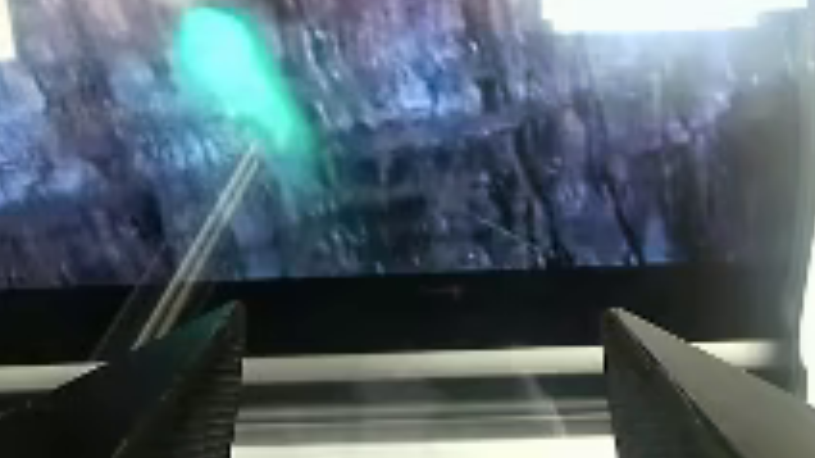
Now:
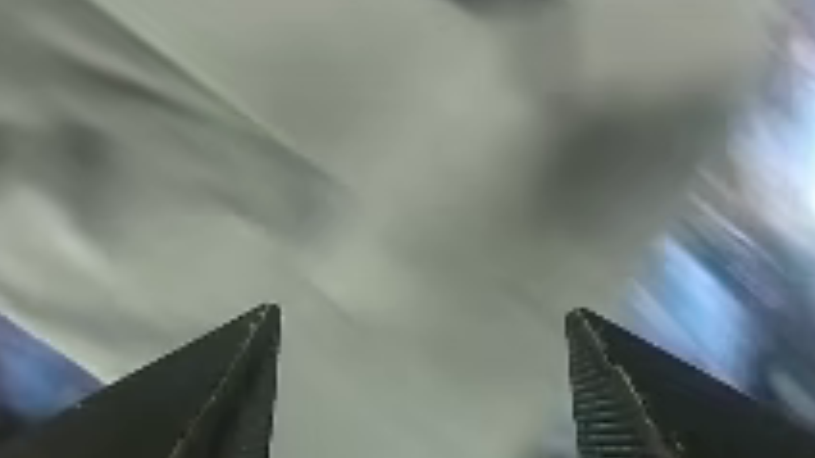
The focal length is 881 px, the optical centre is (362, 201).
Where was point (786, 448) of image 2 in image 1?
on the gripper
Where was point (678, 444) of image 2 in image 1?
on the gripper
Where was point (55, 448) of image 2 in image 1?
on the gripper
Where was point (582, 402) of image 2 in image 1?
on the gripper
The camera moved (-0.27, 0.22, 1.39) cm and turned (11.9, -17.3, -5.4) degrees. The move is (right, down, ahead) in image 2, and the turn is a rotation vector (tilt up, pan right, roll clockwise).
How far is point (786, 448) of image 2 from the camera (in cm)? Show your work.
In image 1: it moves with the camera, so can't triangulate
Depth ≈ 10.5 cm
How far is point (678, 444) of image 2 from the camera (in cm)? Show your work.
In image 1: it moves with the camera, so can't triangulate
Depth ≈ 11.6 cm
